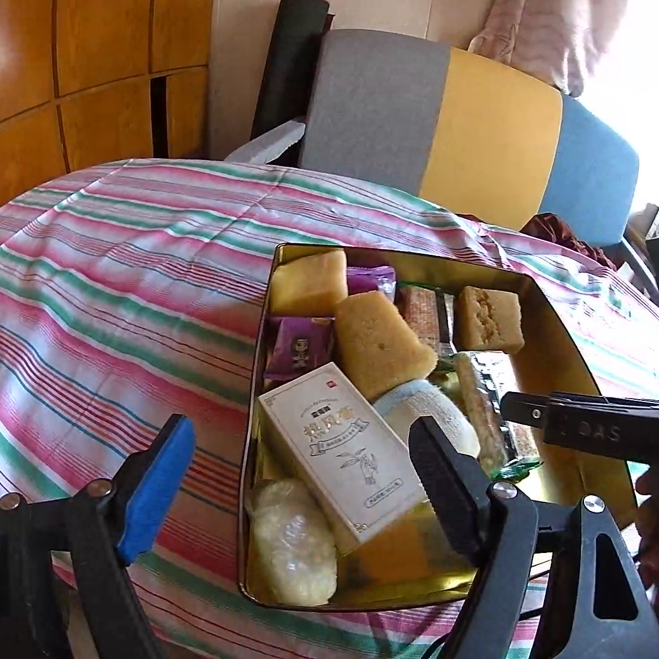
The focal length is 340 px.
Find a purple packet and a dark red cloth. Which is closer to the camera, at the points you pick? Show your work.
Purple packet: at (301, 349), depth ≈ 24.4 cm
Dark red cloth: at (545, 226), depth ≈ 61.5 cm
Compare the depths: 24.4 < 61.5
Answer: purple packet
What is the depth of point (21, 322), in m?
0.257
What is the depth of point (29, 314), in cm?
26.6
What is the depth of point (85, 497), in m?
0.066
